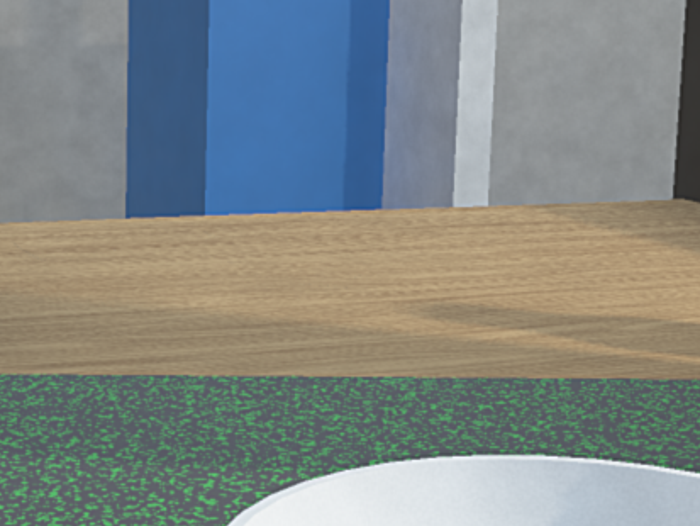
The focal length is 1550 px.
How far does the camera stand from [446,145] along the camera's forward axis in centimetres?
166.2

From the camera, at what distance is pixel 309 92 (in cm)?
182.6

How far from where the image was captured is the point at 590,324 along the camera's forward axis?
68.5cm

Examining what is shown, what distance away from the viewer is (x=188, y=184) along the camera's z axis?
1844mm

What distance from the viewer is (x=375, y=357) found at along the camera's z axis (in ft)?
2.010

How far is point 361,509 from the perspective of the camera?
1.152 ft

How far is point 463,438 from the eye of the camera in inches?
19.89
